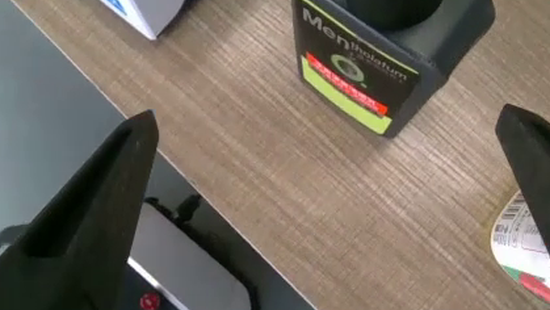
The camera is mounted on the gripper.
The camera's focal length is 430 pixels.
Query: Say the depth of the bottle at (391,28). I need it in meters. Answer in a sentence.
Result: The camera is separated from the bottle at (391,28) by 0.123 m.
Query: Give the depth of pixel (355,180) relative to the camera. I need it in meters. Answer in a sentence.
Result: Seen from the camera, pixel (355,180) lies at a depth of 0.214 m.
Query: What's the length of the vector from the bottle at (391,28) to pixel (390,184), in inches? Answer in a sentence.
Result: The estimated distance from pixel (390,184) to the bottle at (391,28) is 4.1 in.
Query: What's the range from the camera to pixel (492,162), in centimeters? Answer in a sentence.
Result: The z-distance from the camera to pixel (492,162) is 20.8 cm.
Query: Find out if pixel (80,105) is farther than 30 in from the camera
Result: Yes
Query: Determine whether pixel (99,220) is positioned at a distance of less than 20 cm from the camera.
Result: Yes
